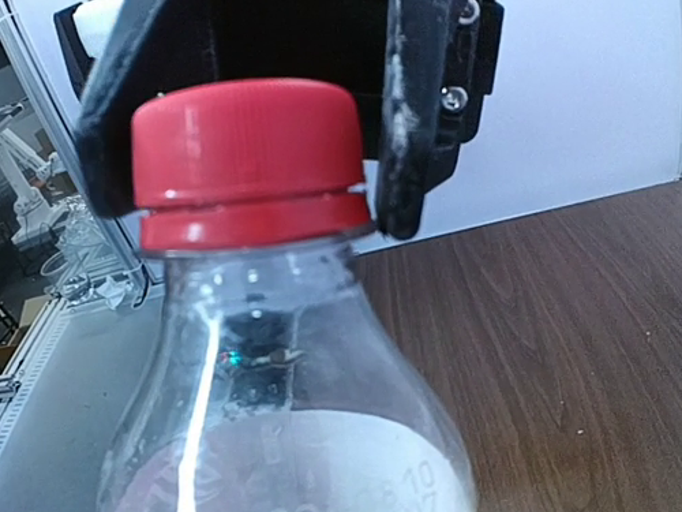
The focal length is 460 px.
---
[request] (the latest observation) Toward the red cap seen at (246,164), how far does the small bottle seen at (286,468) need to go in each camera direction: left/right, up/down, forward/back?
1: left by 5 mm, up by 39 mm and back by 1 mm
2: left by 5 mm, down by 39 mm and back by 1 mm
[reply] 1
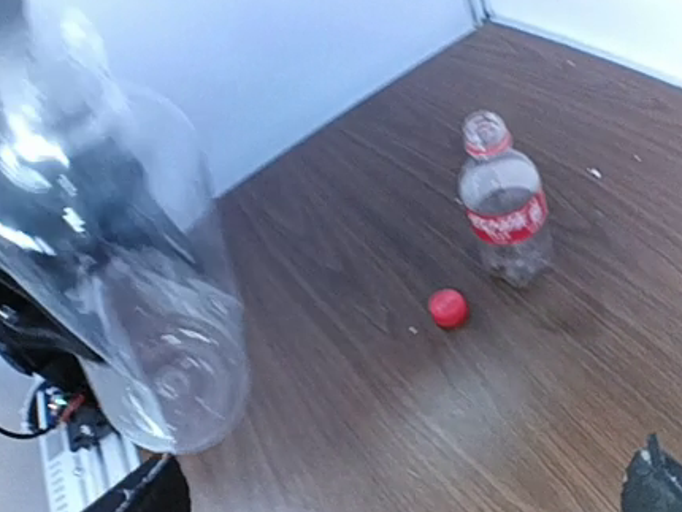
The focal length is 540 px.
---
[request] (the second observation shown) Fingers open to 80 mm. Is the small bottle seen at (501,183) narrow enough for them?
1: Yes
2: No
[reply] 1
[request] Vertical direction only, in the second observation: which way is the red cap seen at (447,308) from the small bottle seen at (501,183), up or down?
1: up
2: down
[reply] 2
